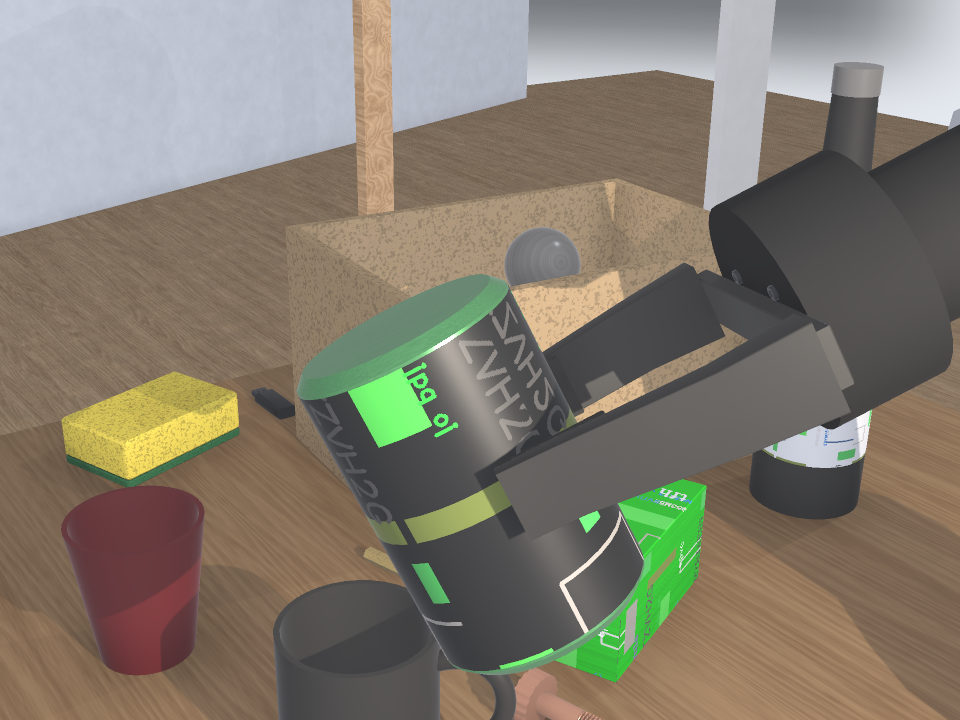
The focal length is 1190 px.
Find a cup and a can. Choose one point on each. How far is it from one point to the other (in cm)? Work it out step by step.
Cup: at (143, 584), depth ≈ 62.4 cm
Can: at (438, 484), depth ≈ 34.7 cm
Gap across the image ≈ 18.3 cm
Depth gap = 62.4 - 34.7 = 27.7 cm
Distance = √(gap across the image² + depth gap²) = √(18.3² + 27.7²) = 33.2 cm
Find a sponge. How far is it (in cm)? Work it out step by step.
Pixel: (150, 428)
Opposite edges: (70, 463), (236, 394)
Size in pixels = √((236 - 70)² + (463 - 394)²) = 180 px
True size ≈ 13.0 cm
Distance = focal length · true size / size in pixels = 1190 · 13.0 / 180 = 85.9 cm
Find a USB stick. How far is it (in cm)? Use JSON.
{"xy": [274, 403], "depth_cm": 96.0}
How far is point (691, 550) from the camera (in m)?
0.725
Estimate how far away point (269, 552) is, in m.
0.772
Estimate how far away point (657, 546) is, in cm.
66.5
